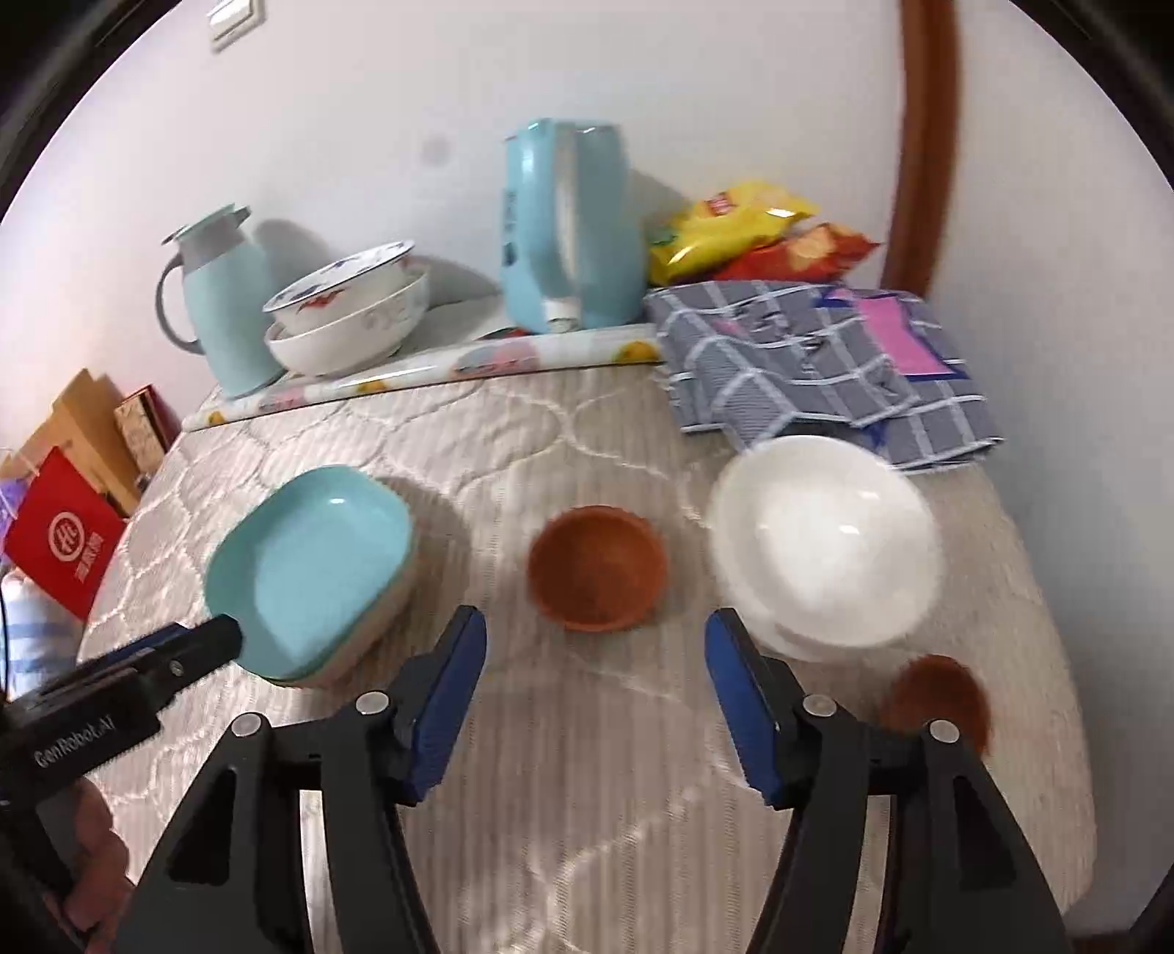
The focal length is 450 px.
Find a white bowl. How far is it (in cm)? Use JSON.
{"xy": [825, 544], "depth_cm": 22.7}
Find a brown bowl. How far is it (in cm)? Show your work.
Location: (596, 568)
Edge pixels: (527, 569), (666, 569)
Apparent size = 666 - 527 = 139 px
Actual size ≈ 7.0 cm
Distance from the camera = focal length × actual size / apparent size = 450 × 7.0 / 139 = 22.7 cm
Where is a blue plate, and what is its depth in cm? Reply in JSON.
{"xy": [312, 558], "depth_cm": 25.8}
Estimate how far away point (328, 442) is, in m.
0.356
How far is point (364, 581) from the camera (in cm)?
24.8
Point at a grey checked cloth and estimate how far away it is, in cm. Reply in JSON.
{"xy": [760, 359], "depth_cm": 28.6}
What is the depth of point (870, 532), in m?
0.215
